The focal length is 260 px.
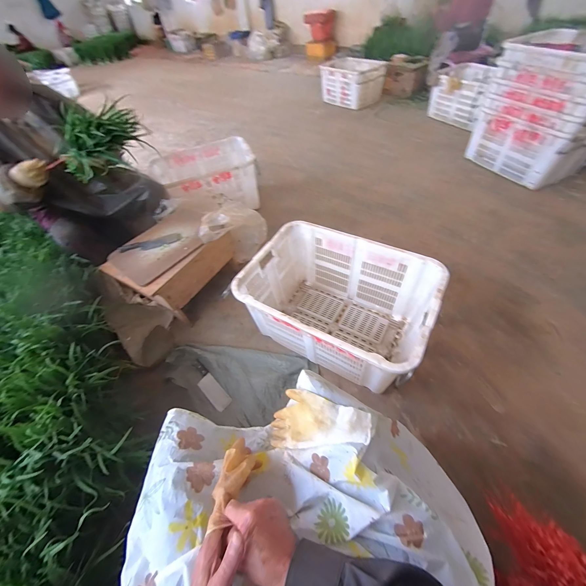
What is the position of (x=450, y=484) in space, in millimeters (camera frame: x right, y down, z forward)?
(340, 415, 556)

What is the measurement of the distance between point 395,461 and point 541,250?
1.51 meters

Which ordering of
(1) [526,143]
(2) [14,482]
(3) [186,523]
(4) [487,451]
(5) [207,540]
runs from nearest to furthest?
(5) [207,540] → (3) [186,523] → (2) [14,482] → (4) [487,451] → (1) [526,143]

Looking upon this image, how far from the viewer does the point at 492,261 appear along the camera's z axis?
1.34 m

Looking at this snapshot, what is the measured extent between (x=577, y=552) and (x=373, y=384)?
1.687 ft

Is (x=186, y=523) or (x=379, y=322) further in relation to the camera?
(x=379, y=322)

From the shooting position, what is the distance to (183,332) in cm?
123.7

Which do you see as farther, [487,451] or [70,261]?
[70,261]

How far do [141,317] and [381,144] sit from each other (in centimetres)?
225.7

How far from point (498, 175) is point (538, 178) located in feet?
0.88

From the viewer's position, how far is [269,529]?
1.238 feet

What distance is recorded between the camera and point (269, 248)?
3.493 ft

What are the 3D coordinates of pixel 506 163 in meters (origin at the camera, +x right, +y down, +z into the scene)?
(1.407, -0.853, 1.694)

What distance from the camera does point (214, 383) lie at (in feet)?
3.54

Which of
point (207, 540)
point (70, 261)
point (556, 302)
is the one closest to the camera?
point (207, 540)

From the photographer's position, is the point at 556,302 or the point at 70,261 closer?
the point at 70,261

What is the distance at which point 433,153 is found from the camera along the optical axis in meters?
2.03

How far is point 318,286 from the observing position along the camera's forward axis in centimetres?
132.3

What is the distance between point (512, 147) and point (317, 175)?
1.26 metres

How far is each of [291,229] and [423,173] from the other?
54.98 inches

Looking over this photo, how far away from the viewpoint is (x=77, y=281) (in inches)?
39.28

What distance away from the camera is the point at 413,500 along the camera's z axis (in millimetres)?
453

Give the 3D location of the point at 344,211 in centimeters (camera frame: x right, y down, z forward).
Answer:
(35.7, -56.1, 177.5)
